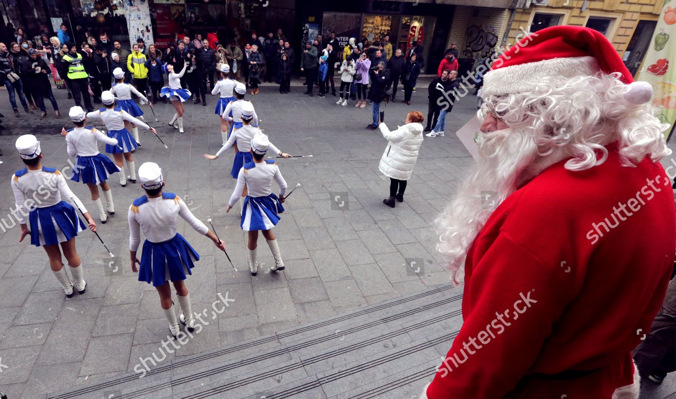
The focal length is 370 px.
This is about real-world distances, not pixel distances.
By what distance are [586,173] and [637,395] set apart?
107 cm

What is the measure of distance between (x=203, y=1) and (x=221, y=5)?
725 millimetres

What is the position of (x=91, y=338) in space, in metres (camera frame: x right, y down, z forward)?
(-2.48, 1.40, 3.70)

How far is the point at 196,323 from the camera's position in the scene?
12.9 feet

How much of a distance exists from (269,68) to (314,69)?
8.65 ft

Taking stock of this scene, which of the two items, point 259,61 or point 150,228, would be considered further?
point 259,61

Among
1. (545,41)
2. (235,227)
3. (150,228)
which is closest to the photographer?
(545,41)

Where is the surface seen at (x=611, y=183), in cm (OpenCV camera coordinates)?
(80, -5, 107)

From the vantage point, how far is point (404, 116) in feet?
41.3

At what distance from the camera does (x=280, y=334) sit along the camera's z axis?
12.3 feet

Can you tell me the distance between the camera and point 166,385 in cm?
309

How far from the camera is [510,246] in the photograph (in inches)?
43.0

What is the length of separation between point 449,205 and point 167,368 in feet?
9.97

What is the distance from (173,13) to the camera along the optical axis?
15289 mm

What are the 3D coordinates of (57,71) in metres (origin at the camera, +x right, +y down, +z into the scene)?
(-9.77, -4.46, 12.79)

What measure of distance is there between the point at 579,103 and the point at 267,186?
3.52 m

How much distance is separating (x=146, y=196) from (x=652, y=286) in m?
3.46

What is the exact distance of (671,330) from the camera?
267 centimetres

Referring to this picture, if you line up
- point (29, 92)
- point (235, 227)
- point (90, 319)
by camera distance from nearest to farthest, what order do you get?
1. point (90, 319)
2. point (235, 227)
3. point (29, 92)

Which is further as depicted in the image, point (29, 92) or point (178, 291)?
point (29, 92)

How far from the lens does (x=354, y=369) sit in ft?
10.4

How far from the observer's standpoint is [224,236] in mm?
5473

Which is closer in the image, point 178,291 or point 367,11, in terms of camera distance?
point 178,291
